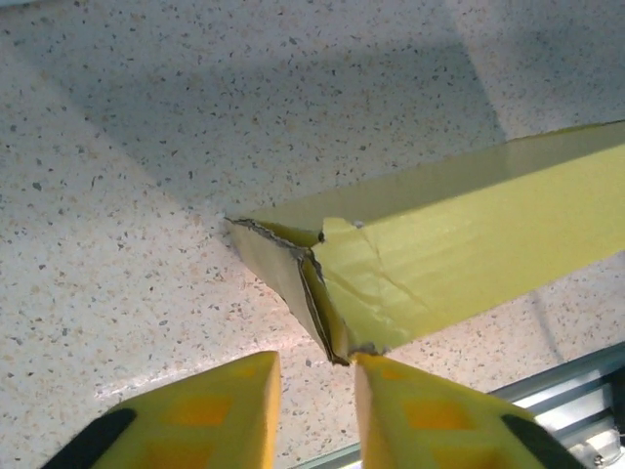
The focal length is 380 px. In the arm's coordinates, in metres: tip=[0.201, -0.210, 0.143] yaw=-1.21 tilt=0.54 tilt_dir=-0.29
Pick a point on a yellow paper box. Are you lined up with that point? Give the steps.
Yellow paper box: at (378, 263)
Where the gripper would land: (239, 282)
Gap right in the image ≈ 0.016 m
Gap up in the image ≈ 0.027 m
Image right, in the arm's axes = (cos(yaw), sin(yaw)) = (cos(-1.21), sin(-1.21)) = (0.353, -0.936)
Image up, in the arm's axes = (-sin(yaw), cos(yaw)) = (0.936, 0.353)
Move = gap right × image right + gap up × image up = 0.016 × (0.353, -0.936) + 0.027 × (0.936, 0.353) = (0.031, -0.005) m
Target = tip + move = (0.201, -0.210) + (0.031, -0.005) = (0.232, -0.215) m
Length of the move = √(0.031² + (-0.005)²) = 0.031 m
Lined up (within 0.02 m)? 0.031 ≥ 0.02, so no
